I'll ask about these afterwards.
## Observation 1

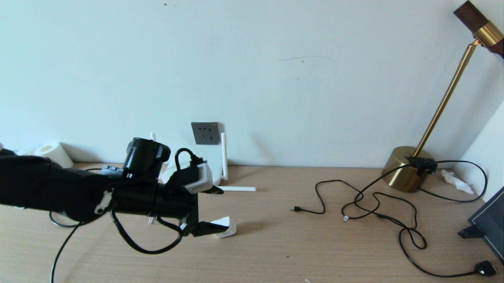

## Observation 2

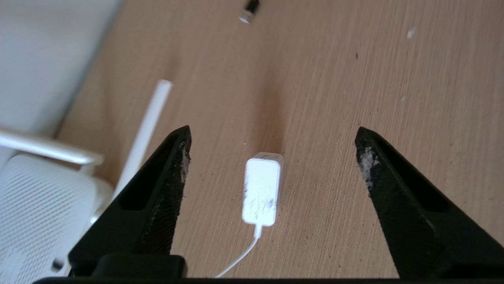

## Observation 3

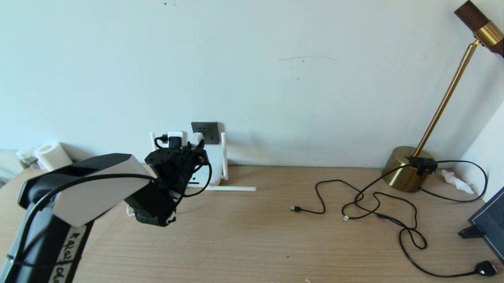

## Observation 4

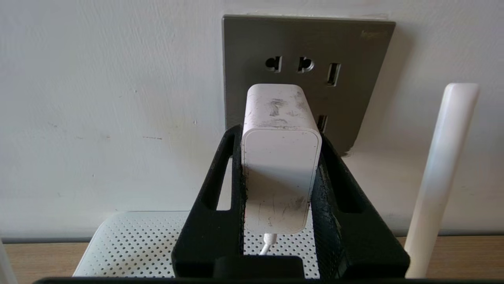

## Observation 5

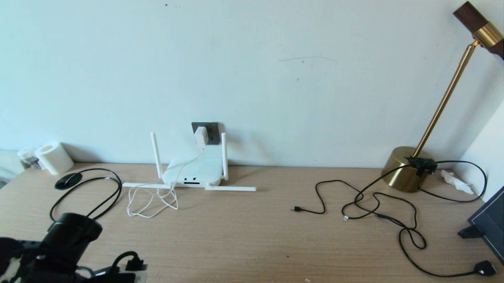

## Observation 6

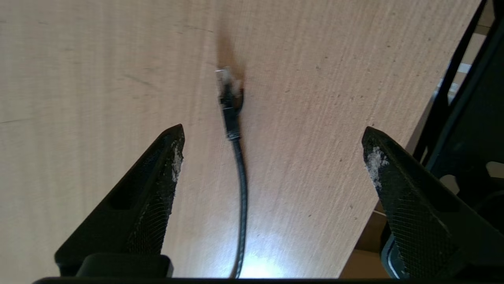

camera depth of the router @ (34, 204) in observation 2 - 27.0 cm
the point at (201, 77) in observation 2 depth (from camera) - 30.5 cm
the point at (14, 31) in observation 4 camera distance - 13.3 cm
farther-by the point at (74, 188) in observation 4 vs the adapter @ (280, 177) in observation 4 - 9.9 cm
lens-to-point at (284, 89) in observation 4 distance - 12.7 cm
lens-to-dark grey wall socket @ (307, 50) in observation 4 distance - 13.9 cm
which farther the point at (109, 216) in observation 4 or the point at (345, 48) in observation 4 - the point at (109, 216) in observation 4
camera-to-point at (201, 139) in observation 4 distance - 18.1 cm
